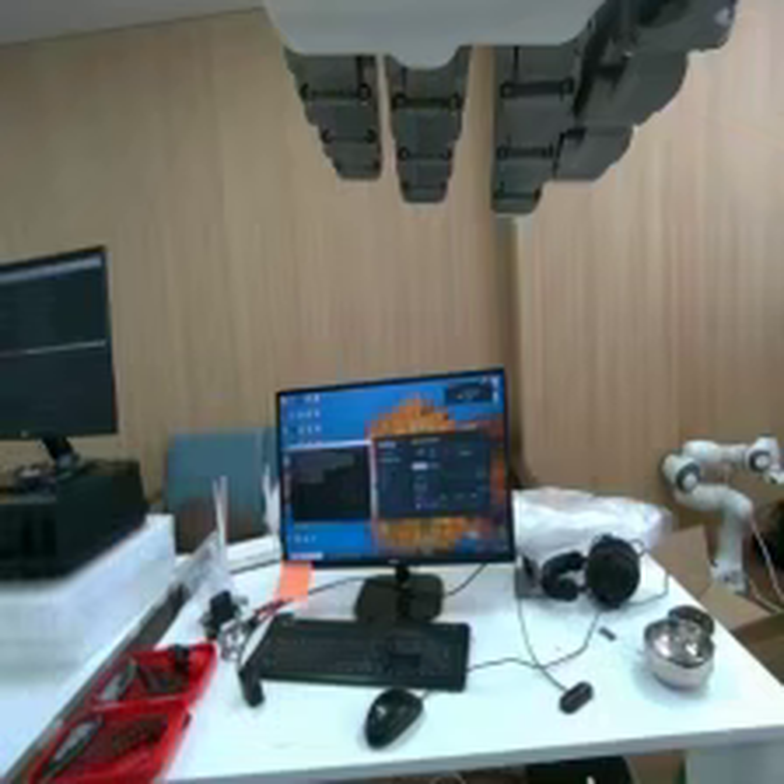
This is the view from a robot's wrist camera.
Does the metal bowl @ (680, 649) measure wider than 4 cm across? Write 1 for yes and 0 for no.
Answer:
1
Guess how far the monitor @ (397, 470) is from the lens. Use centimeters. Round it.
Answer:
Approximately 111 cm
